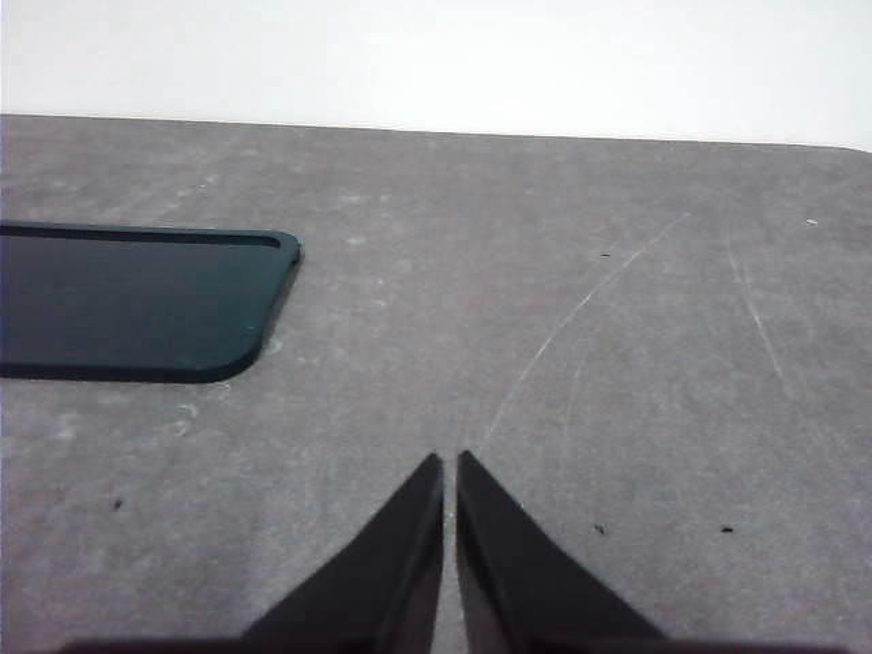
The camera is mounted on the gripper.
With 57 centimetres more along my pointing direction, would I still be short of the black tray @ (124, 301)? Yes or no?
No
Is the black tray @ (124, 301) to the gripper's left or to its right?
Left
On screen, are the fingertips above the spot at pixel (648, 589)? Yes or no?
Yes
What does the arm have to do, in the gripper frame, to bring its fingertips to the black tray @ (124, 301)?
19.5 centimetres to the left, 5.0 centimetres down, 25.0 centimetres forward
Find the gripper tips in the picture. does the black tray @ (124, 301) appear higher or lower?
Higher
